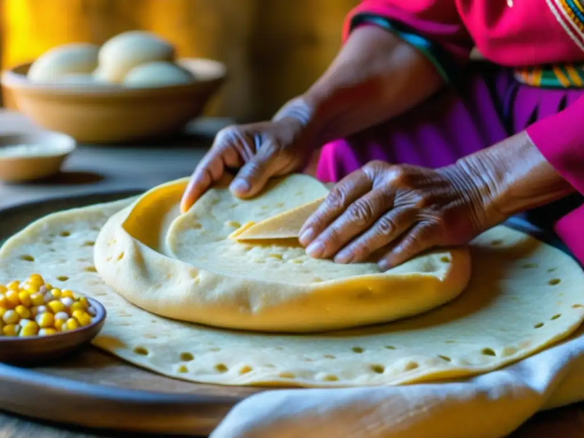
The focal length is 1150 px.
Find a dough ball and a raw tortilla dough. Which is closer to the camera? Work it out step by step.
Dough ball: pixel (130, 54), depth ≈ 157.2 cm
Raw tortilla dough: pixel (258, 268), depth ≈ 95.6 cm
Depths: 95.6 < 157.2
Closer to the camera: raw tortilla dough
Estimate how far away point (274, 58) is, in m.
1.996
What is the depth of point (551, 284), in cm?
97.9
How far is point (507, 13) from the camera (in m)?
1.085
